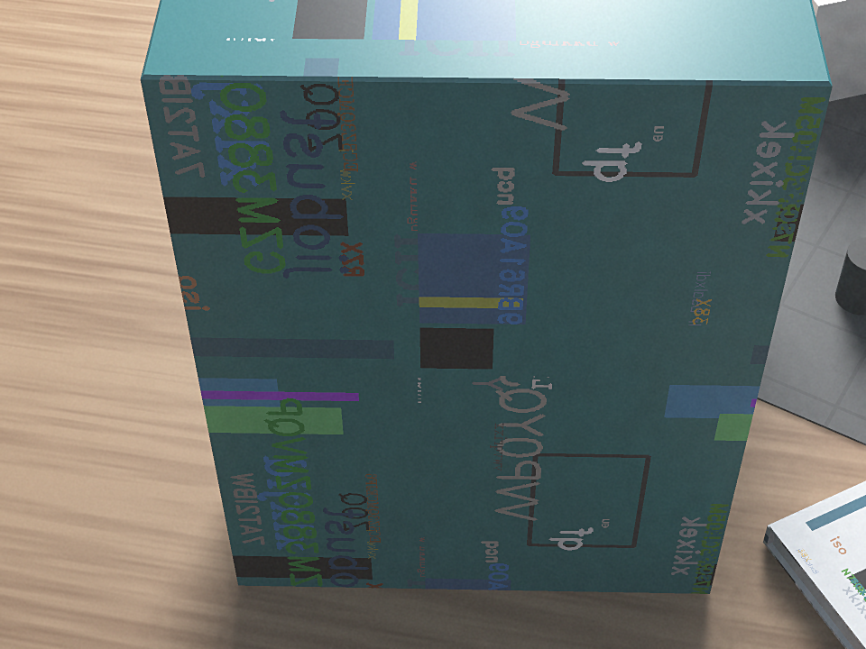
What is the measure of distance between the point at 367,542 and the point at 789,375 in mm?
178

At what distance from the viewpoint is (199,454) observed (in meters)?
0.53

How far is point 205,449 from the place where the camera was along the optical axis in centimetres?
53.0

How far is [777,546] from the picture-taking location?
49.7 centimetres

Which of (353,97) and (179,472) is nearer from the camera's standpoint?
(353,97)

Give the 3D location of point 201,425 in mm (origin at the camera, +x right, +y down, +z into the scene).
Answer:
(-83, 36, 537)

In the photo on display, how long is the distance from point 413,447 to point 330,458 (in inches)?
0.99

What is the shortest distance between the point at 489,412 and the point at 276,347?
0.06 meters

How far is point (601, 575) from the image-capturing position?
0.48 metres

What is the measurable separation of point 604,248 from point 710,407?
7.1 centimetres

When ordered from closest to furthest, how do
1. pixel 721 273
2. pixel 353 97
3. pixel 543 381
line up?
1. pixel 353 97
2. pixel 721 273
3. pixel 543 381

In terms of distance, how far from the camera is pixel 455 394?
415 mm

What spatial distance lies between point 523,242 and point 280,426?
10.0 centimetres

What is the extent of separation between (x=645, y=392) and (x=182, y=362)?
0.21 meters

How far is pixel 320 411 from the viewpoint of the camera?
1.386ft

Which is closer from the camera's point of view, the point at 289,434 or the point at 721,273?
the point at 721,273

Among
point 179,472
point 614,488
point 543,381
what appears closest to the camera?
point 543,381

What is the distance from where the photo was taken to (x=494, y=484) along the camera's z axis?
17.57 inches

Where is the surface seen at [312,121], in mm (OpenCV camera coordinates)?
(-28, -47, 343)

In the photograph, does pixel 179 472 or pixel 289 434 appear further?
pixel 179 472

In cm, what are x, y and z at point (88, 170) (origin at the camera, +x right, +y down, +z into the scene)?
(-14.5, -6.5, 62.9)

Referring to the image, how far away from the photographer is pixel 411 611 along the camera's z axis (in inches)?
19.11

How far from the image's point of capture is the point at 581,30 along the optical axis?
345 millimetres
